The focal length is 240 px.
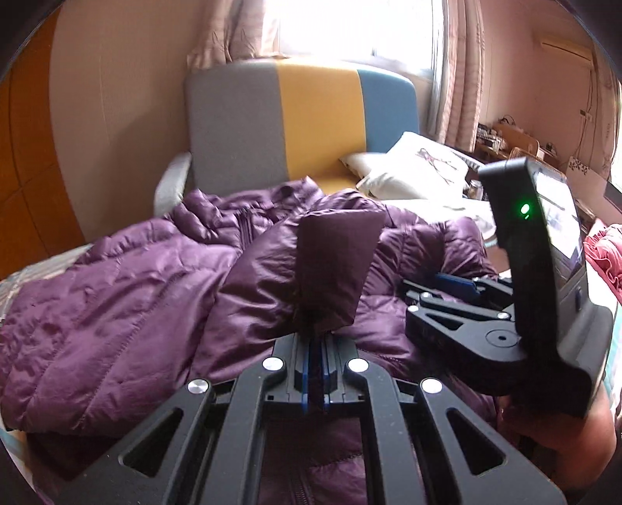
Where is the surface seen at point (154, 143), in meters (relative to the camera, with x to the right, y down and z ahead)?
(-0.814, -0.626, 0.954)

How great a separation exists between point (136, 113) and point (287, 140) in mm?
859

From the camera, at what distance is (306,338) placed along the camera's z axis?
0.097 metres

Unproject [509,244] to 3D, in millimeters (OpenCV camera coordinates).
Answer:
(99, -9, 87)

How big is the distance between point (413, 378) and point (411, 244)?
0.145 metres

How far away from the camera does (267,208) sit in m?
0.276

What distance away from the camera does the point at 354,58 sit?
1.051 m

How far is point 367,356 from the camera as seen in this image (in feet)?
0.403

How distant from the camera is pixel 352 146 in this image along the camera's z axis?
100.1 centimetres

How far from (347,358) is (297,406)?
0.029m

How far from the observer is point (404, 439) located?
1.68 inches

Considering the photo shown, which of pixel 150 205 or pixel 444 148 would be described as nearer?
pixel 444 148

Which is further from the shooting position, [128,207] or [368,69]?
[128,207]

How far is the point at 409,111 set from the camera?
3.453 feet

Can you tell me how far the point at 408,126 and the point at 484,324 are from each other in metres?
1.340

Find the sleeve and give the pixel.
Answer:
[334, 272]

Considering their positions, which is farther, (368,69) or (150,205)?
(150,205)

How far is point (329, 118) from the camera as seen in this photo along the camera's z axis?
0.908 metres
